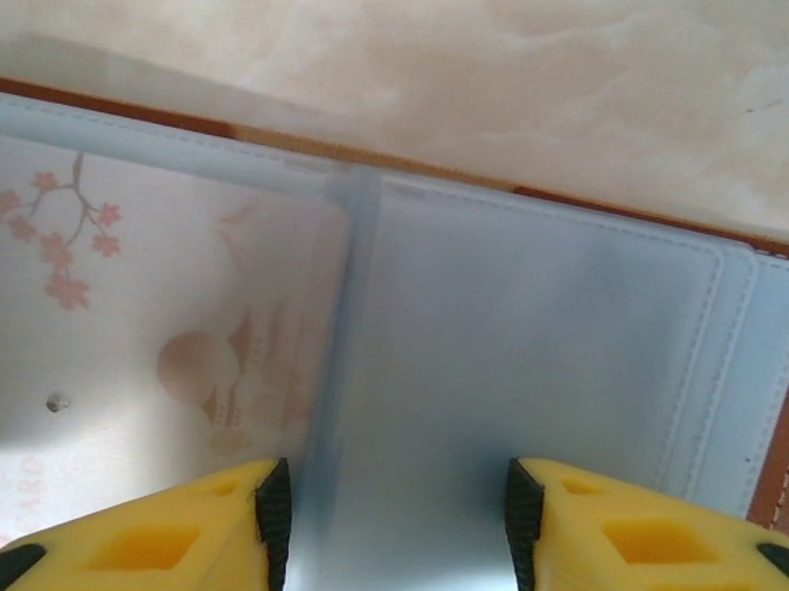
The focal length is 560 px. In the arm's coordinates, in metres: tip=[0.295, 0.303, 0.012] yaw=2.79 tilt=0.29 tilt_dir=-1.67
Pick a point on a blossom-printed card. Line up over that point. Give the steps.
Blossom-printed card: at (142, 311)
Going straight down, the gripper lands at: (402, 485)
Offset right in the picture ≈ -0.040 m
Offset up in the picture ≈ 0.030 m
Picture right, in the arm's axes = (cos(yaw), sin(yaw)) = (cos(2.79), sin(2.79)) = (-0.939, 0.344)
Picture up, in the arm's axes = (-sin(yaw), cos(yaw)) = (-0.344, -0.939)
Move = offset right × picture right + offset up × picture up = -0.040 × (-0.939, 0.344) + 0.030 × (-0.344, -0.939) = (0.027, -0.042) m
Target = tip + move = (0.295, 0.303) + (0.027, -0.042) = (0.322, 0.261) m
Length of the move = √(0.027² + (-0.042)²) = 0.050 m
Lined up before the move (within 0.02 m)? 0.050 ≥ 0.02, so no
